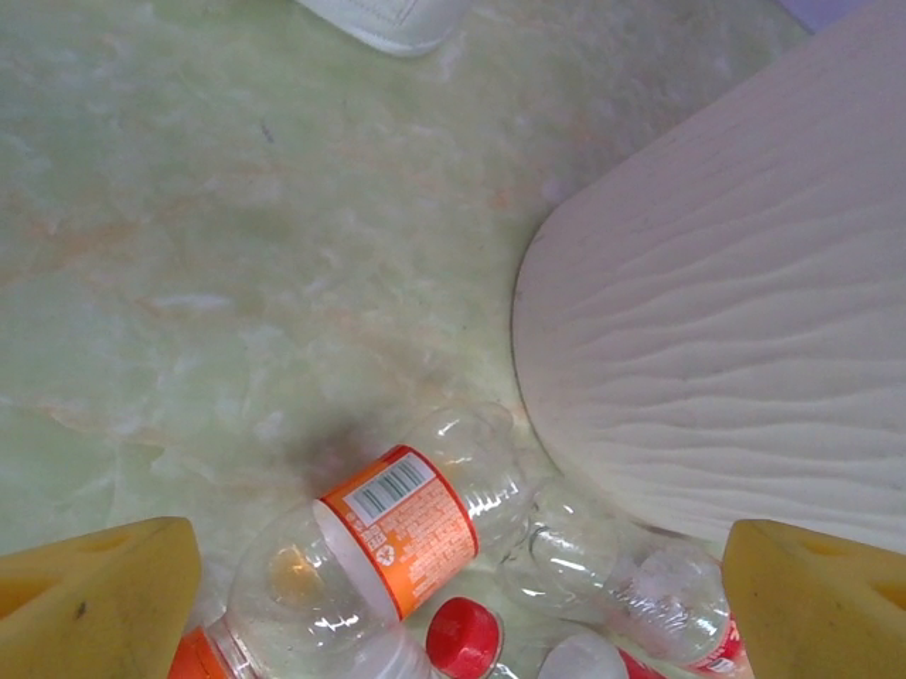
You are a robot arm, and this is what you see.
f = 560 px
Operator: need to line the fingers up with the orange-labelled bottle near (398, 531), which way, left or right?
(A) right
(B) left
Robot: B
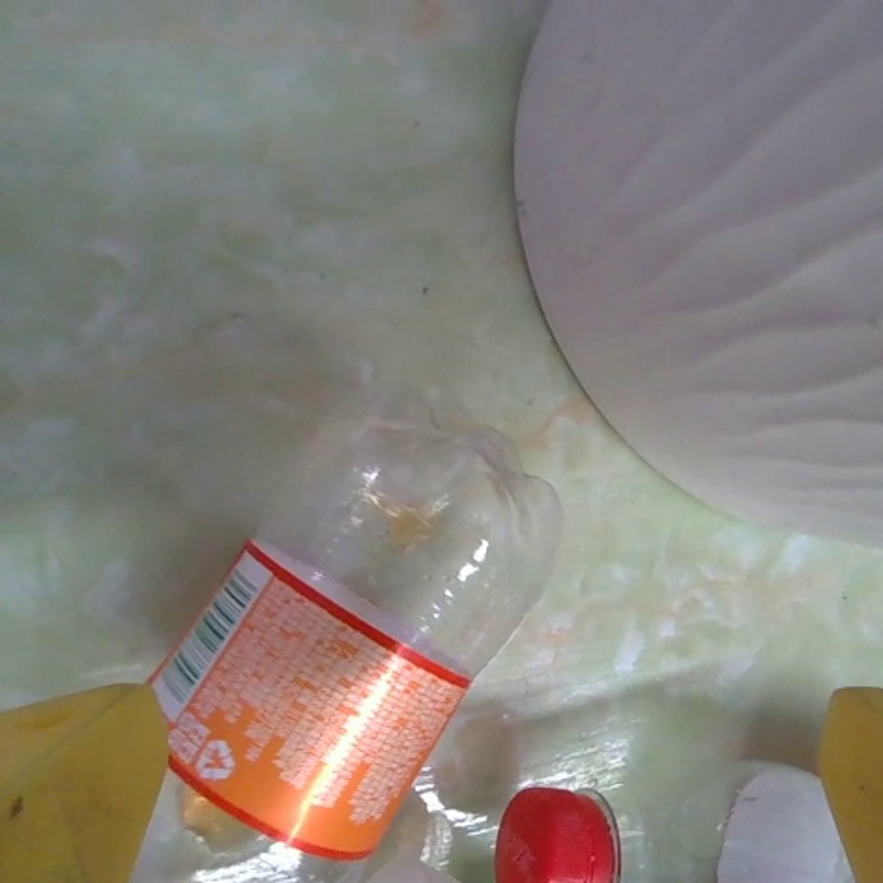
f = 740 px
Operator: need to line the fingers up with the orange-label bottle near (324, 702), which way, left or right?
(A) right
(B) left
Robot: B
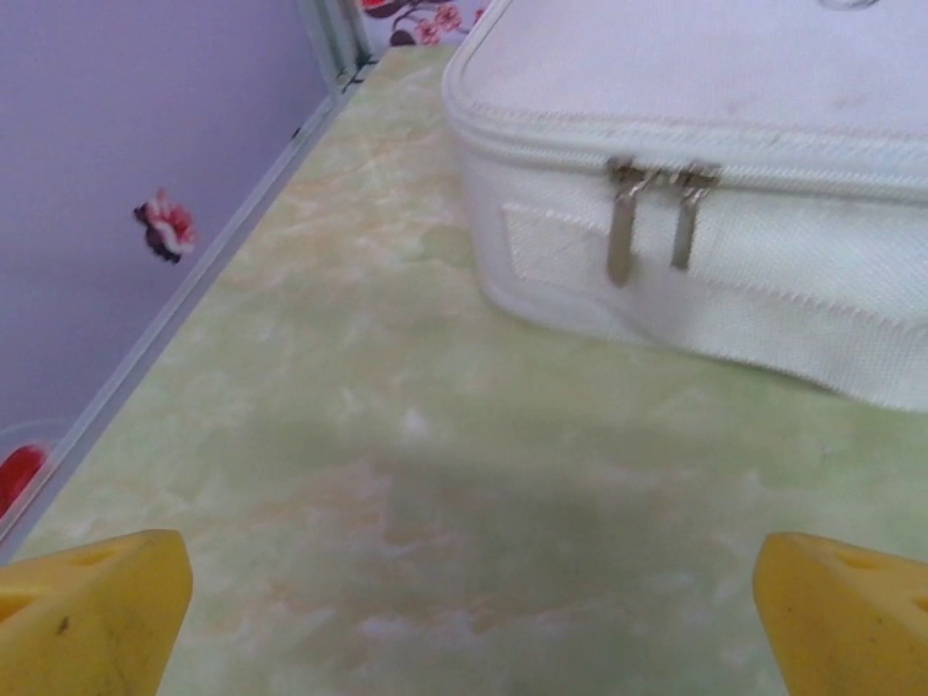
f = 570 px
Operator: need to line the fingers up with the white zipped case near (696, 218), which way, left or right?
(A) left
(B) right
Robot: B
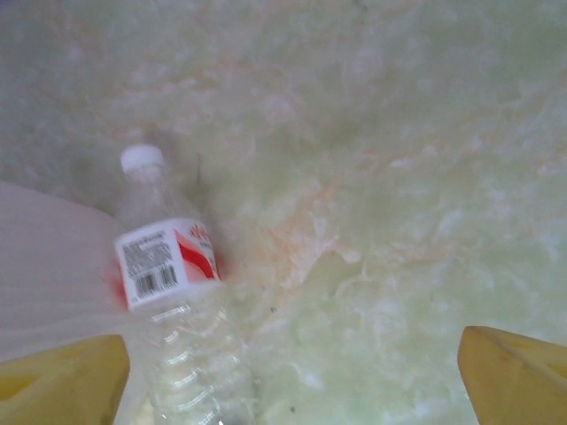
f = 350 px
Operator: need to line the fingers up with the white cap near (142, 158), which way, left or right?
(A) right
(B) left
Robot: B
